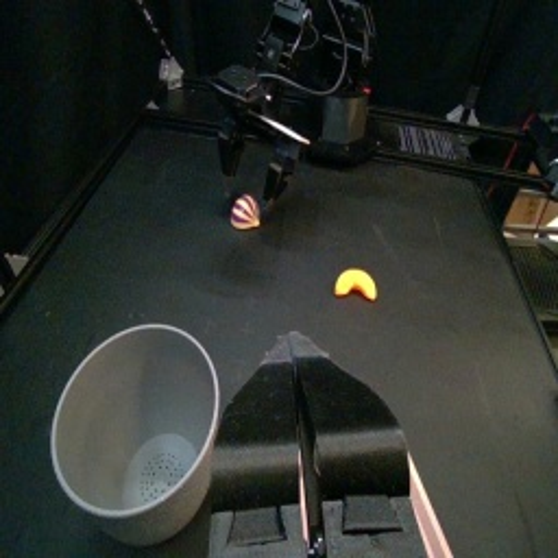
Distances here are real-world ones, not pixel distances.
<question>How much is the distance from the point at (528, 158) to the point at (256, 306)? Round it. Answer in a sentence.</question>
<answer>The distance separating the point at (528, 158) and the point at (256, 306) is roughly 0.86 m.</answer>
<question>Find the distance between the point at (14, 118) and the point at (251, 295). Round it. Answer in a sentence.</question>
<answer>The direct distance between the point at (14, 118) and the point at (251, 295) works out to 0.47 m.</answer>
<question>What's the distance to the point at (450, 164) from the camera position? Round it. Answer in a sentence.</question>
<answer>The distance from the camera to the point at (450, 164) is 0.79 m.</answer>
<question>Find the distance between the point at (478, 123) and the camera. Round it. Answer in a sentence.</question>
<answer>The point at (478, 123) appears at a camera distance of 0.94 m.</answer>
